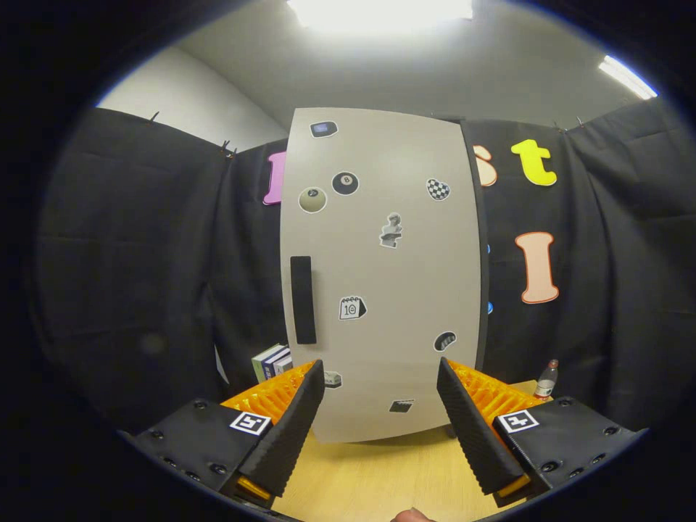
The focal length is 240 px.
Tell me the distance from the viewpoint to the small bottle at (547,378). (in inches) 17.2 inches.
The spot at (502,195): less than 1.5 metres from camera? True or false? True.
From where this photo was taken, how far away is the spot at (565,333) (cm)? 63.4 centimetres.
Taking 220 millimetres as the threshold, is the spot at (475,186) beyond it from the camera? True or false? True.
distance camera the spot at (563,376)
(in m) 0.589 metres.
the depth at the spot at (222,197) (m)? 1.154 metres.
